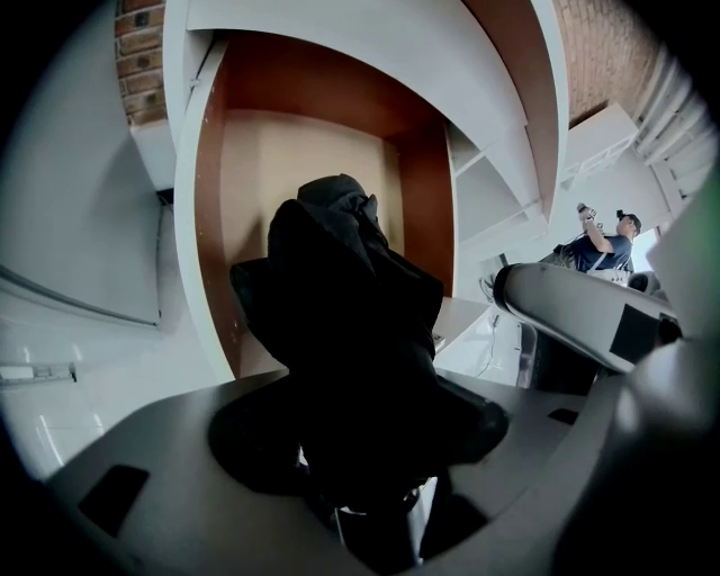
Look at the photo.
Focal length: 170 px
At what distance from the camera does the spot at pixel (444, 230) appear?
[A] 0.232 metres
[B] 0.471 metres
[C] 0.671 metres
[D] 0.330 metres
A
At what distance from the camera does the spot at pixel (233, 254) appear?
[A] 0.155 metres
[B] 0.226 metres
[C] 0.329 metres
A
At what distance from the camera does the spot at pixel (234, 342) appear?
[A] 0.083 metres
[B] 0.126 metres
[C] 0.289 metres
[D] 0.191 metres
B
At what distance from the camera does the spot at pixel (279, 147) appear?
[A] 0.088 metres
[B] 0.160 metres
B
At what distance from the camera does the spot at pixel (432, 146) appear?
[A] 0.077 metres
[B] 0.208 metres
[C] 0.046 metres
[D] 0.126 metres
B
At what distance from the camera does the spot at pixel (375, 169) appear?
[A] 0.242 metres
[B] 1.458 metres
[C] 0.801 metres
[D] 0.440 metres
A
